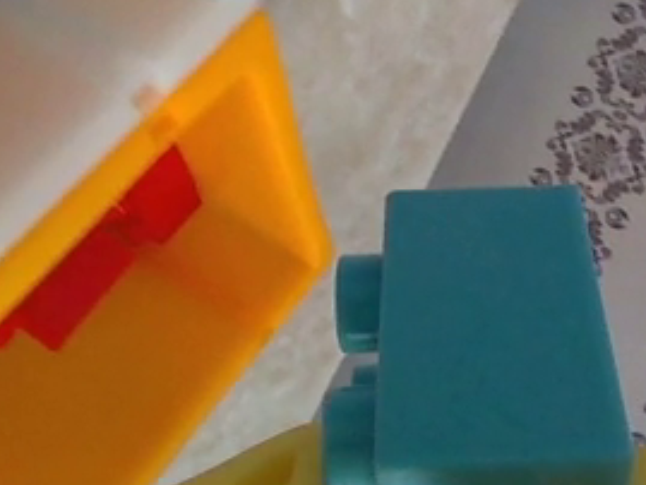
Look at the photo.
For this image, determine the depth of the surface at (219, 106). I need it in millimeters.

The depth is 239 mm.

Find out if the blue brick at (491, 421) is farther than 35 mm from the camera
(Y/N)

Y

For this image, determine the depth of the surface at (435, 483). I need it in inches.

The surface at (435, 483) sits about 2.9 in away.

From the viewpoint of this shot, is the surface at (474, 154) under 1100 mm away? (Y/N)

Y

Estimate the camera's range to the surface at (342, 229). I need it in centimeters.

Estimated at 50.2 cm.

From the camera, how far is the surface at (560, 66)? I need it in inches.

Roughly 23.4 in from the viewpoint.

